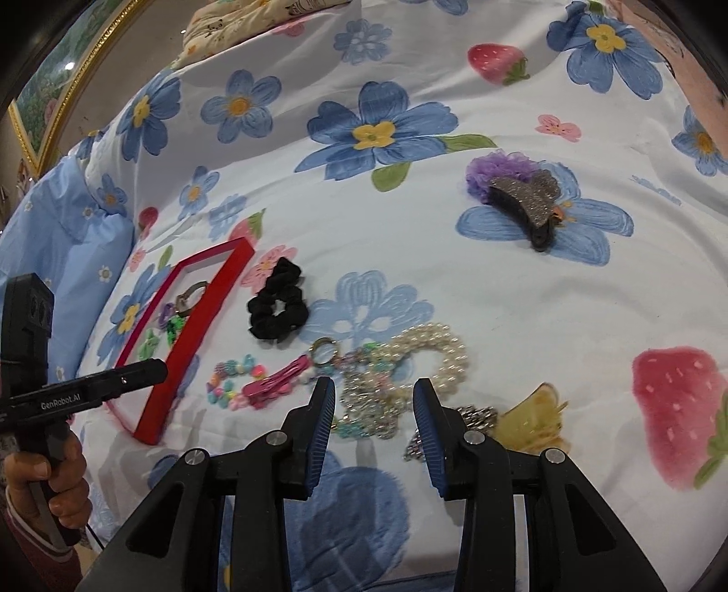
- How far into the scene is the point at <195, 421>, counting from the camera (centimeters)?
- 20.4 cm
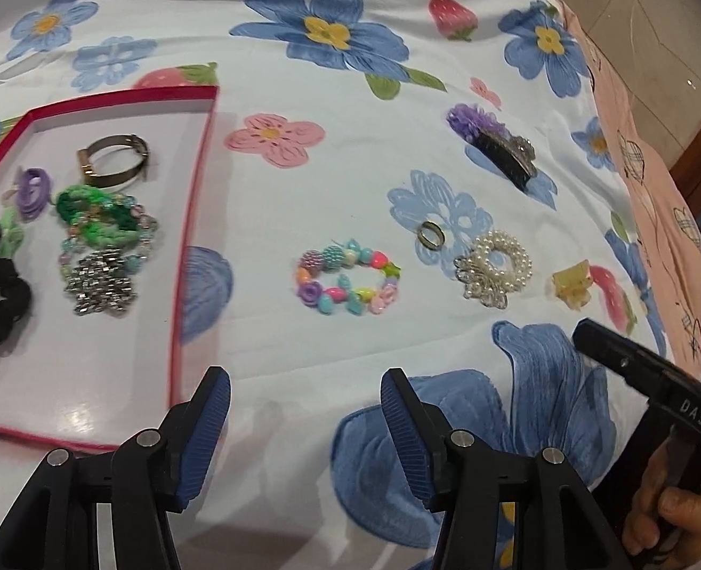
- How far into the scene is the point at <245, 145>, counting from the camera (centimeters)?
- 23.7 cm
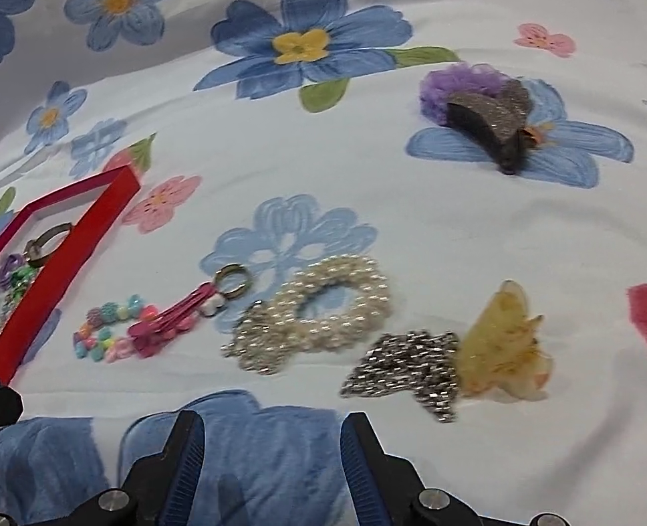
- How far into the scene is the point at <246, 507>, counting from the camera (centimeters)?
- 12.2 cm
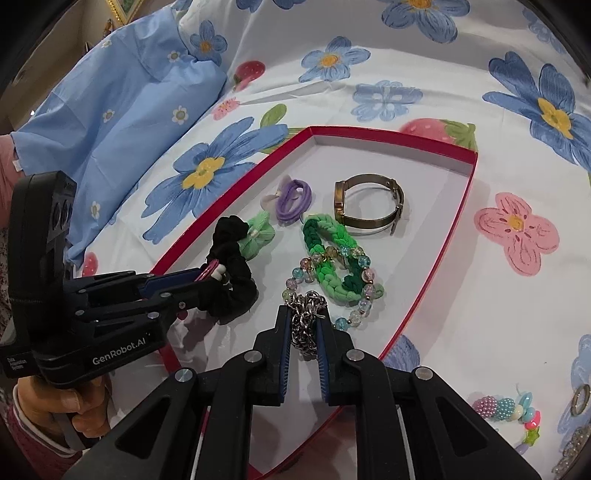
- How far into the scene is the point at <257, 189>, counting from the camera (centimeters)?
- 24.9 cm
